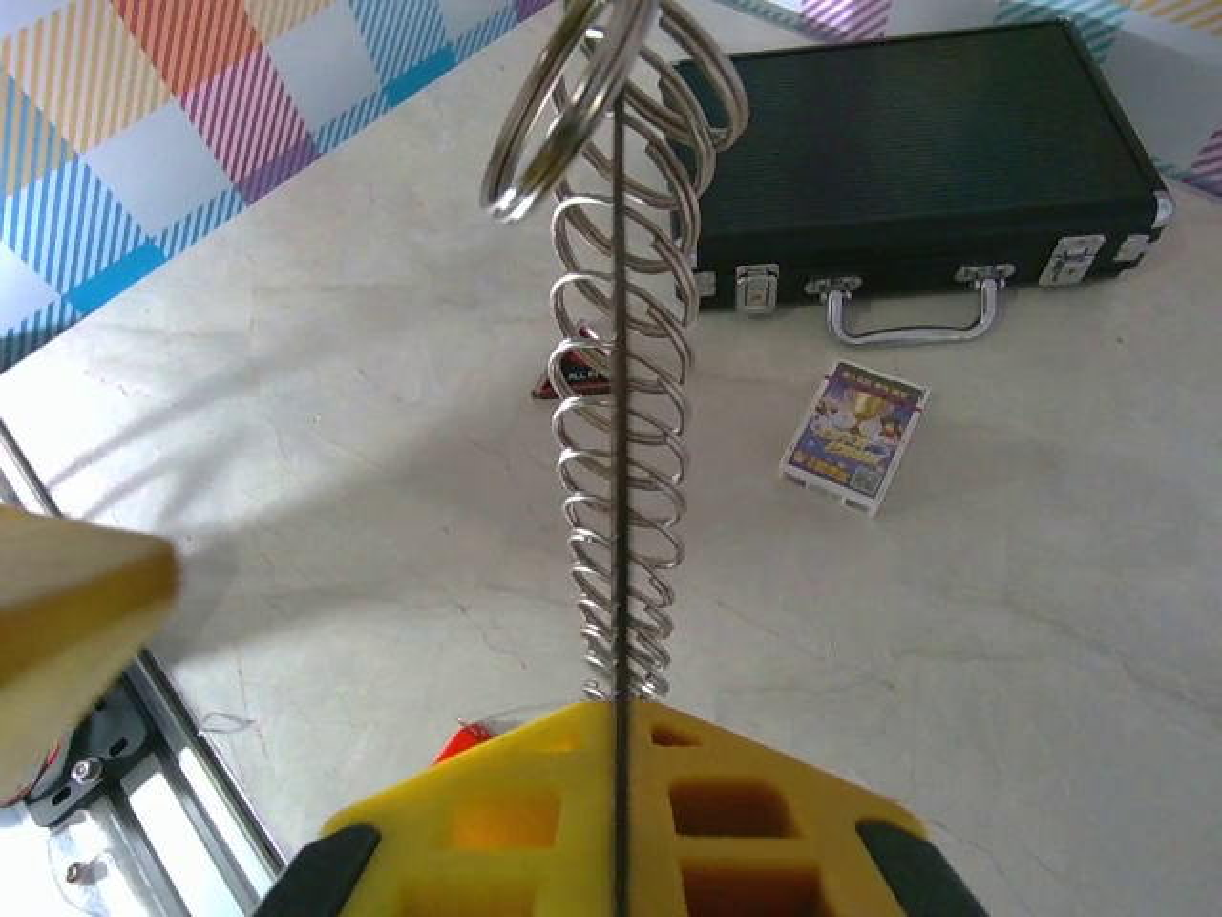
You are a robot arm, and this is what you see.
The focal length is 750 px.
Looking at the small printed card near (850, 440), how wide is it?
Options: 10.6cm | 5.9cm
5.9cm
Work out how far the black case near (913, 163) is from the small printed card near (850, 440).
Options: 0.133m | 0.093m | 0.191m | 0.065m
0.191m
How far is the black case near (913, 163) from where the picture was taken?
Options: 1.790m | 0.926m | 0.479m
0.479m
